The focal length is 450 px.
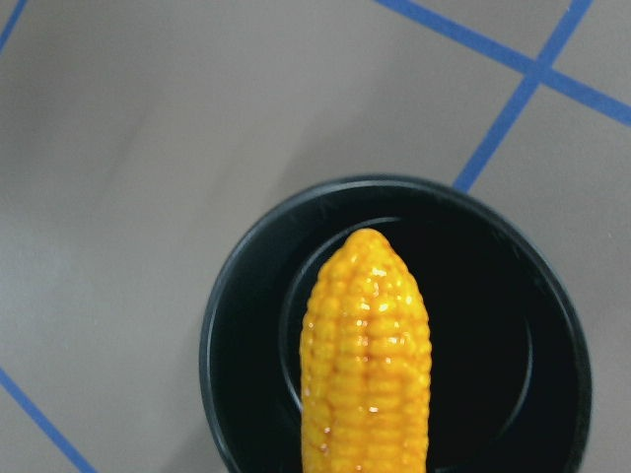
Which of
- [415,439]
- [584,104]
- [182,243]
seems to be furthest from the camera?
[182,243]

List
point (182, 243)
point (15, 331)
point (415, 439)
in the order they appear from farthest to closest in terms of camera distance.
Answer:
point (15, 331) > point (182, 243) > point (415, 439)

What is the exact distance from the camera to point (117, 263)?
352 millimetres

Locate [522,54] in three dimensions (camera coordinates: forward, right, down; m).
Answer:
(0.274, 0.125, -0.109)

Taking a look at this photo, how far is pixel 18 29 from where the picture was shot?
399mm

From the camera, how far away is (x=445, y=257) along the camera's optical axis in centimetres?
27.4

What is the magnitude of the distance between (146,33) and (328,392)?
0.317 meters

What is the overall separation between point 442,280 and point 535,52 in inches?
5.81

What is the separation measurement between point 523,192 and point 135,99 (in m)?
0.289

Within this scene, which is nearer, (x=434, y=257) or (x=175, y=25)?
(x=434, y=257)

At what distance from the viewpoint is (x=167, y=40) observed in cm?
35.1

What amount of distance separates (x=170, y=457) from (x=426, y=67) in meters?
0.323

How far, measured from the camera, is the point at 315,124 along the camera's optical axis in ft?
1.019

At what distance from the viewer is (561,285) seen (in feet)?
0.602

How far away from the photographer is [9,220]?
0.388 meters

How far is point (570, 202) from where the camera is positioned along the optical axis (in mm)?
261

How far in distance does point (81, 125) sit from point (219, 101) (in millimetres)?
126

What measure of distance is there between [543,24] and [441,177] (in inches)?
4.28

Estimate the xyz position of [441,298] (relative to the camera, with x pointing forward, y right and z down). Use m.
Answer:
(0.275, 0.076, 0.038)

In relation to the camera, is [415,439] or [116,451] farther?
[116,451]

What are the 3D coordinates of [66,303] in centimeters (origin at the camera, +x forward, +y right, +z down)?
(36.4, -20.0, 5.5)

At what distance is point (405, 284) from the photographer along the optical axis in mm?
181

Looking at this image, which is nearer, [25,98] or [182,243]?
[182,243]
